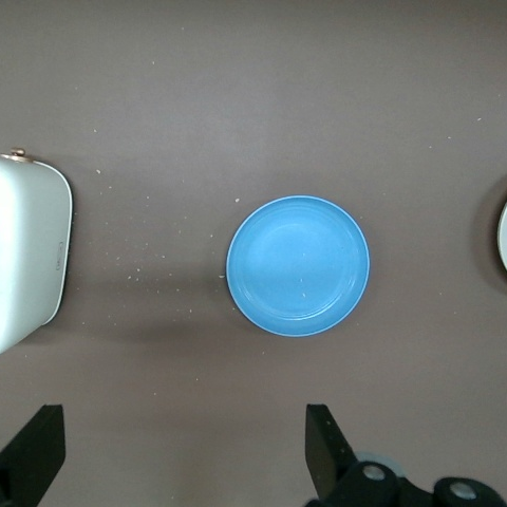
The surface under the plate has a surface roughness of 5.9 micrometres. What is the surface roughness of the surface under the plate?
Its surface roughness is 5.9 micrometres.
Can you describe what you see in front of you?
I'm looking down at a grey-brown surface scattered with small white specks, with a round blue plate near the middle. A pale, rounded object with a coppery knob is partly in view on the left, and the edge of something white shows on the right. Black gripper parts reach in from the bottom.
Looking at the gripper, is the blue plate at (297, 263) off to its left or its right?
Right.
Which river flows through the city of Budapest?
The Danube flows through Budapest.
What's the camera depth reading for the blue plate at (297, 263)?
~58.4 cm.
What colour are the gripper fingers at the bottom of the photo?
The gripper fingers are black.
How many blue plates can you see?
Just one.
